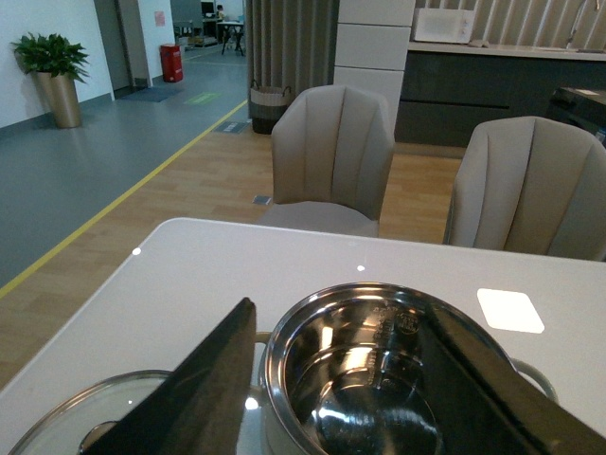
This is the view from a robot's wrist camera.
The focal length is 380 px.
foreground pick, the surface at x=288, y=391 vs the surface at x=574, y=208 ... The surface at x=288, y=391.
the pot at x=369, y=380 distance from viewpoint ... 44 centimetres.
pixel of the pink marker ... Can't see any pink marker.
